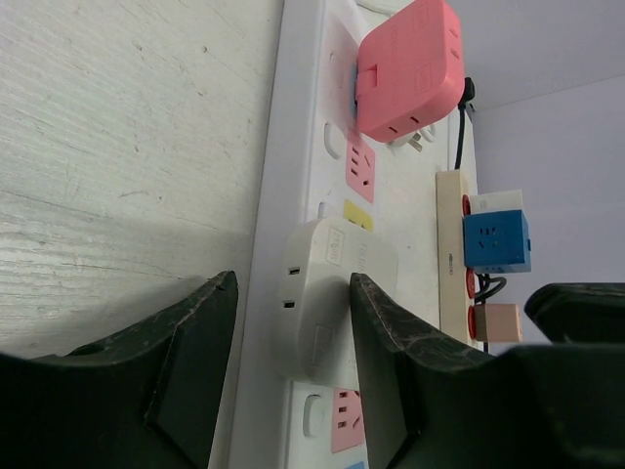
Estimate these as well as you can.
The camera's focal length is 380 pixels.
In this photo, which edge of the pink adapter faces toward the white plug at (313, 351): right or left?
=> Left
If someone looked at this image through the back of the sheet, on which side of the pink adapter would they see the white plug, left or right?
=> Right
